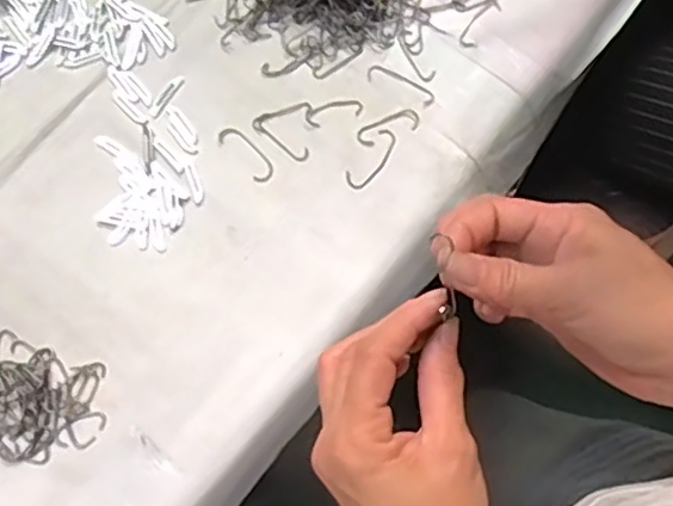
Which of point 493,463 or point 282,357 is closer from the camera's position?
point 282,357

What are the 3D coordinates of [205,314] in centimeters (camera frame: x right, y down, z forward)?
(-8.4, 3.9, 45.9)

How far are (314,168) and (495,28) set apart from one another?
0.533ft

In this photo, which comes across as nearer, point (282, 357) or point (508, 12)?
point (282, 357)

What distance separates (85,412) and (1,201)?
15.1 cm

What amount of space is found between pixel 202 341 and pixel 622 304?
26.6 centimetres

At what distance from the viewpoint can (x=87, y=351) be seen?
45.3cm

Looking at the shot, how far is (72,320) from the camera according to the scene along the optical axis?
0.458m

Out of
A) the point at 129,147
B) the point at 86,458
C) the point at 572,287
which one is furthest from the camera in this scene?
the point at 129,147

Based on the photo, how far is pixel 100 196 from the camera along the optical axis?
475mm

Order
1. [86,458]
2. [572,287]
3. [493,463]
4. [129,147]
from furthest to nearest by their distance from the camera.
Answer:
[493,463], [129,147], [86,458], [572,287]

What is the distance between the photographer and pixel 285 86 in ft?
1.621

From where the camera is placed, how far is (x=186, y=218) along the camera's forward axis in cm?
47.5

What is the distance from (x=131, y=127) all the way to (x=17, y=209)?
92 millimetres

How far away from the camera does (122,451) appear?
436mm

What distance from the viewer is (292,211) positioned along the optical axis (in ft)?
1.553

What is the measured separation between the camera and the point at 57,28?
0.508 meters

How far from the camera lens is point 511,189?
1.678ft

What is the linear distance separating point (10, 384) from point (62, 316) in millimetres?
52

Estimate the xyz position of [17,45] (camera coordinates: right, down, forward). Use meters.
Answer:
(-0.226, -0.147, 0.507)

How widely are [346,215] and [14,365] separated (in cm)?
23.1

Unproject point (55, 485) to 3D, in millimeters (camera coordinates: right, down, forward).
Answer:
(-169, 139, 429)

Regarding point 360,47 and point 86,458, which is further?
point 360,47
